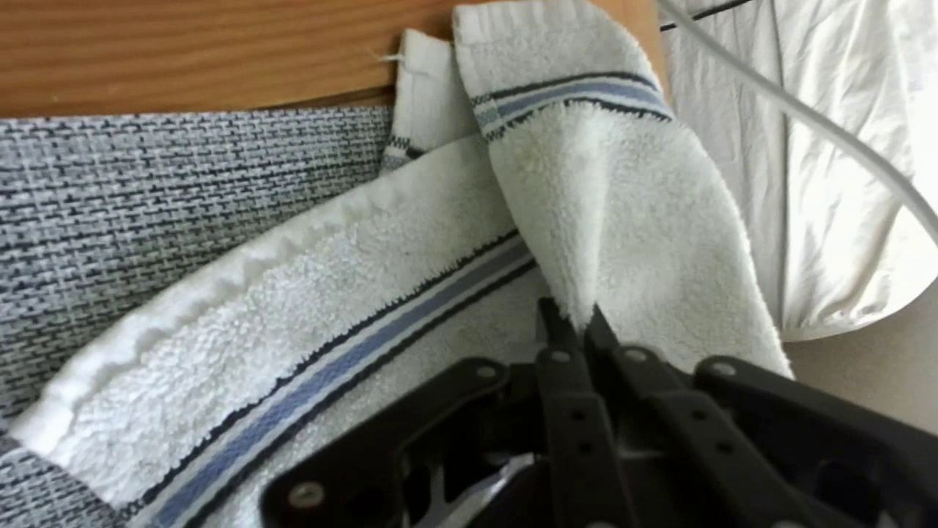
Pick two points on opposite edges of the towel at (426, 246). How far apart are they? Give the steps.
Actual span: about 18.4 cm
Endpoints: (95, 340), (713, 166)
Span in the image = sqrt((713 - 95)^2 + (340 - 166)^2) = 642 px
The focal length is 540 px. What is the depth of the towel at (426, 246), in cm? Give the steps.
Distance from the camera = focal length * actual span / span in the image = 540 * 18.4 / 642 = 15.5 cm
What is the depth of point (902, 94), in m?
0.448
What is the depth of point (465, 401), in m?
0.109
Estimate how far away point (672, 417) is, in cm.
9.7
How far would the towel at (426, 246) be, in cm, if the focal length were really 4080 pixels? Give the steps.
Distance from the camera = focal length * actual span / span in the image = 4080 * 18.4 / 642 = 116.9 cm
